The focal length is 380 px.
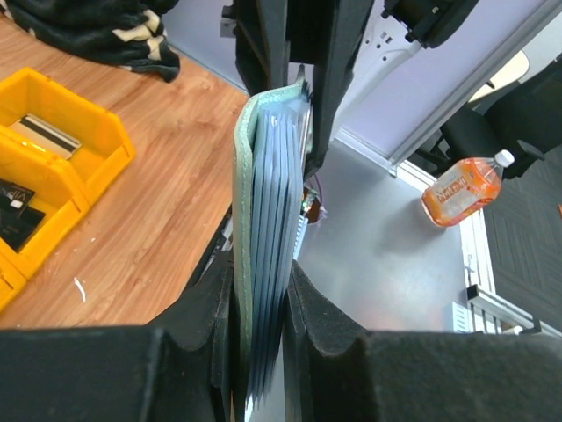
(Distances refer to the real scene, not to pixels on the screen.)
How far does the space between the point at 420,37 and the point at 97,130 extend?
0.460m

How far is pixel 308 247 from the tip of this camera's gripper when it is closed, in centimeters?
52.0

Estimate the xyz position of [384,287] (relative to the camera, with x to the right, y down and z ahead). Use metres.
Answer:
(0.186, 0.138, 0.696)

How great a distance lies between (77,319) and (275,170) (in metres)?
0.436

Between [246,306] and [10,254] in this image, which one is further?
[10,254]

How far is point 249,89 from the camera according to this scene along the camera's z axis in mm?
198

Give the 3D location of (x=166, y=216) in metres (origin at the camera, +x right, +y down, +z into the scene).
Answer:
(-0.173, 0.009, 0.564)

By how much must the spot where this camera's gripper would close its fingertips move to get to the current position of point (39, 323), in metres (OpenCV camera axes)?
(-0.264, 0.106, 0.259)

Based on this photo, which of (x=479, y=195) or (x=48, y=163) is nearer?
(x=48, y=163)

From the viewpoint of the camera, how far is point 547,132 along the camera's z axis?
2.227 metres

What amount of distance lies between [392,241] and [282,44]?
0.670 metres

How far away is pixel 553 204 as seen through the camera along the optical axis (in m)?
3.460

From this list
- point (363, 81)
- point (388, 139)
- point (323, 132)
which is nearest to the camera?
point (323, 132)

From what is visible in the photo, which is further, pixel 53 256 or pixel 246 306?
pixel 53 256

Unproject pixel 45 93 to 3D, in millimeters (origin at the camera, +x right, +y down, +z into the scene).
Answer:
(-332, -165, 516)

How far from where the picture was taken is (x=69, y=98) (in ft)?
1.680

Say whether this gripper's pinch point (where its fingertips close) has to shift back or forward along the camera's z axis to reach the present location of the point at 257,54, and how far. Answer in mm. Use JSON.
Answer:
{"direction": "forward", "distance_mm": 32}

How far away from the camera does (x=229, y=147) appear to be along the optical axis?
28.12 inches

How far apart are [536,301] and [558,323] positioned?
0.571ft

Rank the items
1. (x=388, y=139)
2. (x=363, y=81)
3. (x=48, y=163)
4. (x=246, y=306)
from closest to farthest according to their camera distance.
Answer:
(x=246, y=306) → (x=48, y=163) → (x=363, y=81) → (x=388, y=139)

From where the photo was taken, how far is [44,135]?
53.7 centimetres

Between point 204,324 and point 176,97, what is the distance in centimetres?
71.5

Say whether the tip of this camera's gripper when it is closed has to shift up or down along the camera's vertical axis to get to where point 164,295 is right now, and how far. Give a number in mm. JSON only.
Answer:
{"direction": "down", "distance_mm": 92}

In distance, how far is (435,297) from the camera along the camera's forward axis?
74.5cm

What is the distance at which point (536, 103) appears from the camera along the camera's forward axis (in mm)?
2370

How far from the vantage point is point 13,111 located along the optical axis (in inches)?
20.20

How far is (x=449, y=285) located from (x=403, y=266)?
0.117 meters
